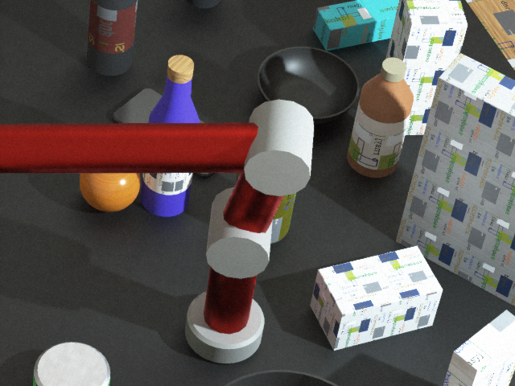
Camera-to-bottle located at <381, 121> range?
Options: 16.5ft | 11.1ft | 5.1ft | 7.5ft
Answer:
7.5ft
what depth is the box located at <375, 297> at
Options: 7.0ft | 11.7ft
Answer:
7.0ft
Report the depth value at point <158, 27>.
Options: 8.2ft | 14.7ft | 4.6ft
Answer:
8.2ft
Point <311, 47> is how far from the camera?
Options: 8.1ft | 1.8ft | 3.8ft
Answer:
8.1ft
